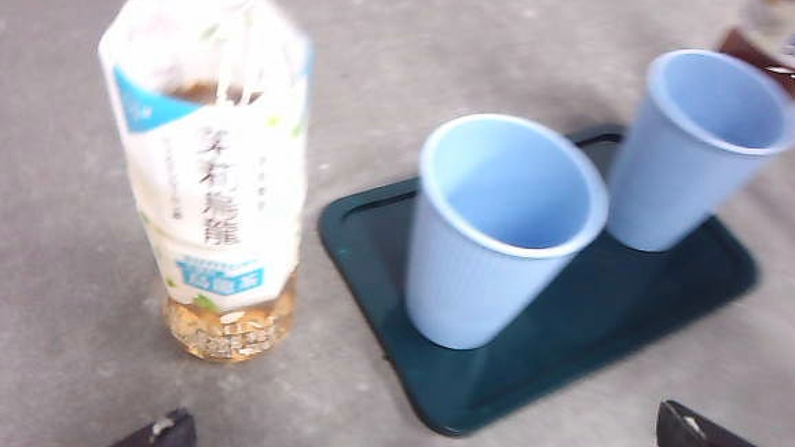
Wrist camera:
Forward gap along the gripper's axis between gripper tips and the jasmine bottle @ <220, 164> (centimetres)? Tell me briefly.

The jasmine bottle @ <220, 164>: 9.6 cm.

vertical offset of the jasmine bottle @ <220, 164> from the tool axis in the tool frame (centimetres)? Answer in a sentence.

The gripper should go 3.3 cm up.

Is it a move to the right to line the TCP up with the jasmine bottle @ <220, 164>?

no

